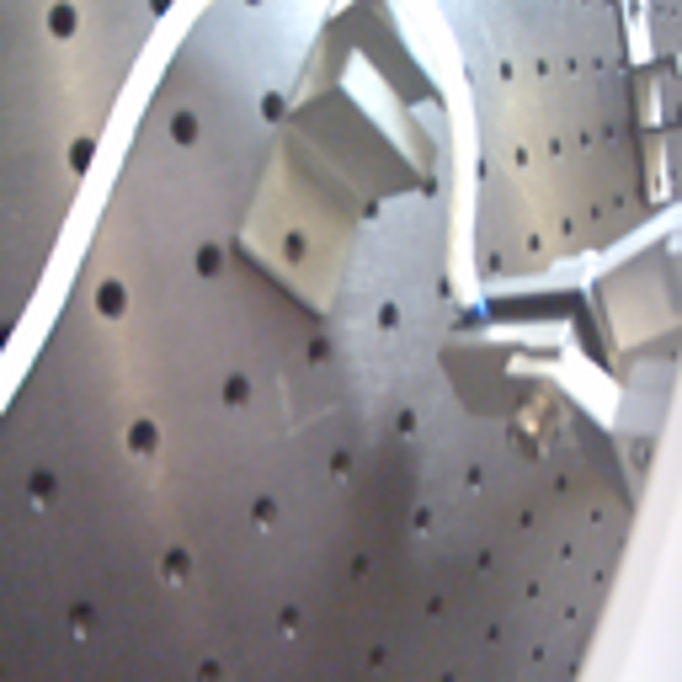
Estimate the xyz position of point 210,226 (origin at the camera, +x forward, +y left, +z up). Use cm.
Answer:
(12.9, 3.2, 2.1)

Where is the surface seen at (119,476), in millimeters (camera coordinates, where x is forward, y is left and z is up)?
(117, 50, -22)

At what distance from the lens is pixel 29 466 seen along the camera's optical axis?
105 mm

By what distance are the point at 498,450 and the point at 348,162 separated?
0.10 meters

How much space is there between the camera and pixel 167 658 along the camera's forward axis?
0.404 ft

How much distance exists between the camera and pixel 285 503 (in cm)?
14.2

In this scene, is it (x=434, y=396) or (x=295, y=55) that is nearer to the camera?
(x=295, y=55)

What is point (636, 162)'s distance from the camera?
255 millimetres

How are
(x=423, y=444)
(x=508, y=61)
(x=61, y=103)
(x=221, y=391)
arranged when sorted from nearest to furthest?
(x=61, y=103)
(x=221, y=391)
(x=423, y=444)
(x=508, y=61)

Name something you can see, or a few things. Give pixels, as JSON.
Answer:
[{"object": "thin white cable", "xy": [460, 189]}]

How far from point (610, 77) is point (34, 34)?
24.4 cm

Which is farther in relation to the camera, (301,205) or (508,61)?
(508,61)

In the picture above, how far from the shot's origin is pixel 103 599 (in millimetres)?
114

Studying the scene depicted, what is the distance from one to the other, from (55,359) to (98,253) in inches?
0.78

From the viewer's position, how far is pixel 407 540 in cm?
16.6

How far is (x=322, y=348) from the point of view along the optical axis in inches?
5.97

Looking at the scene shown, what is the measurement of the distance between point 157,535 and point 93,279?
46mm

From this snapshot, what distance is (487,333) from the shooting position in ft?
0.41
